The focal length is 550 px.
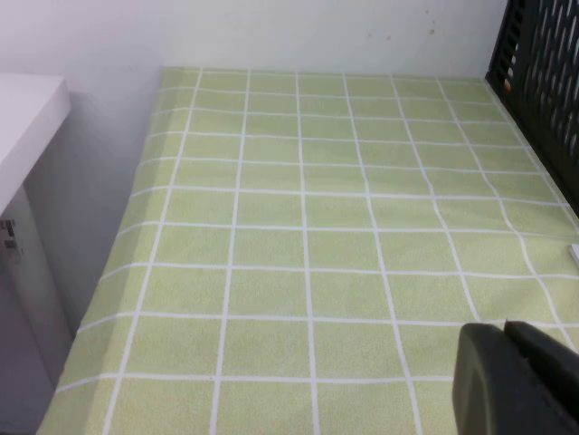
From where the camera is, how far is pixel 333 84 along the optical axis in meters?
0.57

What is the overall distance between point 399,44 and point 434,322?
357mm

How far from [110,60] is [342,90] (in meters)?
0.24

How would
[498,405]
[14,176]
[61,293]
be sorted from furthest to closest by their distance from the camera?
1. [61,293]
2. [14,176]
3. [498,405]

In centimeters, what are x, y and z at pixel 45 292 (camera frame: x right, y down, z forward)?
(-30.3, 8.5, 68.5)

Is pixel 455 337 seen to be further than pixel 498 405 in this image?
Yes

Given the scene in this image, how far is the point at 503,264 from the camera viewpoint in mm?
365

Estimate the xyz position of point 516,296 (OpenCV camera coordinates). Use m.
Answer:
(0.138, 0.045, 0.342)

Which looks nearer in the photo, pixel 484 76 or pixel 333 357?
pixel 333 357

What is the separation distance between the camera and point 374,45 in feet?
1.90

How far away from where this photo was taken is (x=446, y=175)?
1.464 ft

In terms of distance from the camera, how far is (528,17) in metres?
0.52

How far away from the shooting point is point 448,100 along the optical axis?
0.56 m

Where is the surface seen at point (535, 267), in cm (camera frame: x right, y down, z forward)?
(16.0, 2.9, 36.4)

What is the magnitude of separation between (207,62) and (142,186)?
0.715ft

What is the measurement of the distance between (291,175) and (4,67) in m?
0.34

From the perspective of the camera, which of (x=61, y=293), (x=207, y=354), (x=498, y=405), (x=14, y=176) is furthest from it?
(x=61, y=293)

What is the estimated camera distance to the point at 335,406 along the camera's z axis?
27.4cm

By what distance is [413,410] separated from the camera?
27.5cm

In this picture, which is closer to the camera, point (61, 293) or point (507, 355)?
point (507, 355)

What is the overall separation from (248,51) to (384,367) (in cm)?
39.2

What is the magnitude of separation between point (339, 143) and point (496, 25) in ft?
0.78

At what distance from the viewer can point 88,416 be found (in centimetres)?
26.0
